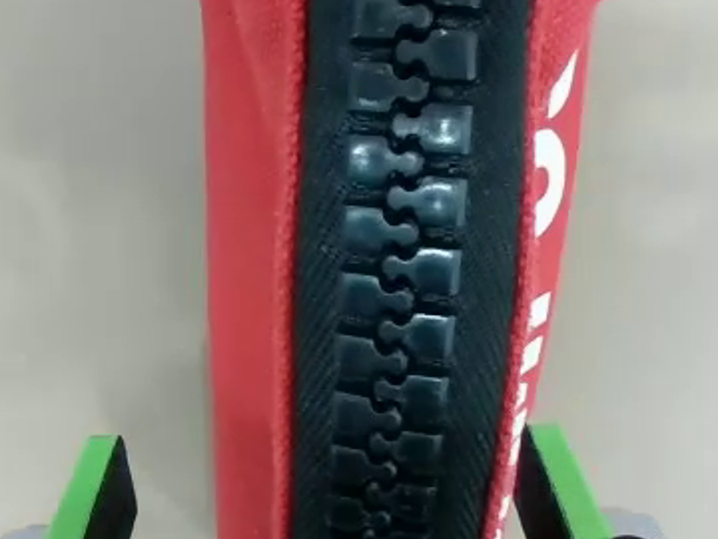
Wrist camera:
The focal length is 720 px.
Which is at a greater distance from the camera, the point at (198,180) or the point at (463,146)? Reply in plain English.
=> The point at (198,180) lies farther out.
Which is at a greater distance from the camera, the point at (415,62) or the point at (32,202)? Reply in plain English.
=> The point at (32,202) lies farther out.
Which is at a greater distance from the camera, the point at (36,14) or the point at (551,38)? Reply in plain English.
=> The point at (36,14) lies farther out.
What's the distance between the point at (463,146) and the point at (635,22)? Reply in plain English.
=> 11.4 centimeters
